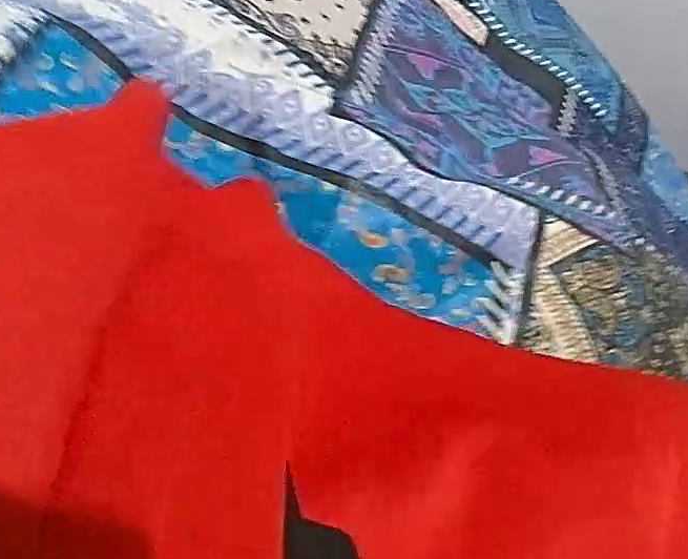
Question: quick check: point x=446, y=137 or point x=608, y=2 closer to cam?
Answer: point x=446, y=137

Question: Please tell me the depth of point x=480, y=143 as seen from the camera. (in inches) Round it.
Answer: 16

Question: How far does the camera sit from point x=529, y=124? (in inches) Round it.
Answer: 21

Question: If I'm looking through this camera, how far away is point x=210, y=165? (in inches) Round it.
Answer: 11

